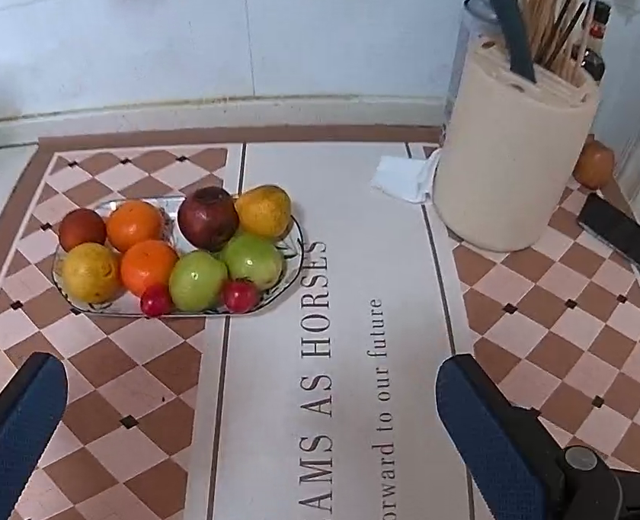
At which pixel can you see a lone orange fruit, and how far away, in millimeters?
(593, 165), 576 millimeters

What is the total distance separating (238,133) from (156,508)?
0.494 metres

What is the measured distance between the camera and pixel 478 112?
0.429 metres

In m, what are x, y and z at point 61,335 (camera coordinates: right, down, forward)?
(-0.270, 0.085, 0.440)

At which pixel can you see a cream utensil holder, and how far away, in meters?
(513, 158), 0.427 meters

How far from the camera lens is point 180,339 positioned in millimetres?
449

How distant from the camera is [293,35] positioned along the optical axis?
21.52 inches

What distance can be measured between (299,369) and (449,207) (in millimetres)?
251

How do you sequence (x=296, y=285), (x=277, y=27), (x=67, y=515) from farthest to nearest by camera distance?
(x=277, y=27), (x=296, y=285), (x=67, y=515)

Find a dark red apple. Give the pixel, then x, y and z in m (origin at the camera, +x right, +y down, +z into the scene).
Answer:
[208, 216], at (-0.113, -0.043, 0.465)

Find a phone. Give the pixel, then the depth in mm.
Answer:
(625, 235), 541 mm

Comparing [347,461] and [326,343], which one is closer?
[347,461]

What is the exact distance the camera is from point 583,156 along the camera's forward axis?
1.908 ft

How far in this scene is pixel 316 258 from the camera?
517 mm

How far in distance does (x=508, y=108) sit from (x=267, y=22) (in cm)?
31.6

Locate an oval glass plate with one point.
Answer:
(292, 258)

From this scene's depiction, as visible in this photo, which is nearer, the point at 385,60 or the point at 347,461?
the point at 347,461

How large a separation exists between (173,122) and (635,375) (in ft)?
2.246

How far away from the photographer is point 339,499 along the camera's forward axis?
365 millimetres

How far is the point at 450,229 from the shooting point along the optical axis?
1.775 feet

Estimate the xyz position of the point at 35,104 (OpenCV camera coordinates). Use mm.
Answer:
(-423, -231, 584)

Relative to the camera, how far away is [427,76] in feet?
1.993
